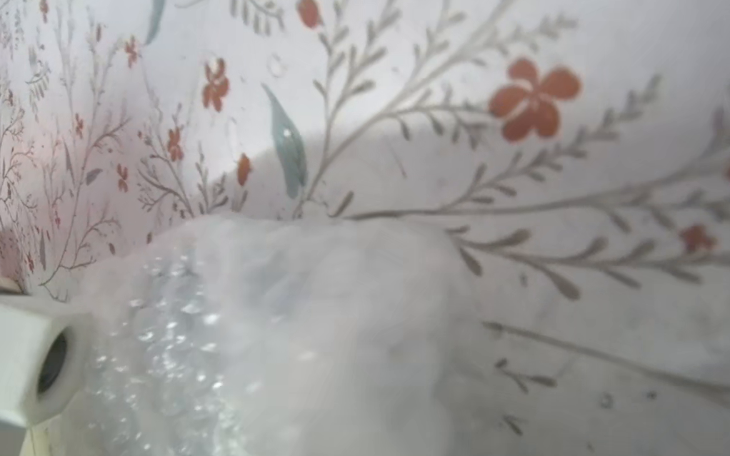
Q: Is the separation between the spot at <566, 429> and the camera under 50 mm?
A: no
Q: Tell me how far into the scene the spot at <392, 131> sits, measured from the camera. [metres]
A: approximately 0.110 m
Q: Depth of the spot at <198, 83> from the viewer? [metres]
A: approximately 0.163 m
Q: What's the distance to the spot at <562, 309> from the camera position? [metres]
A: approximately 0.089 m
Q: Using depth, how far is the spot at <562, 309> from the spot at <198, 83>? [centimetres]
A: approximately 13.3 cm
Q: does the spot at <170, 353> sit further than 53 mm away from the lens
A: yes
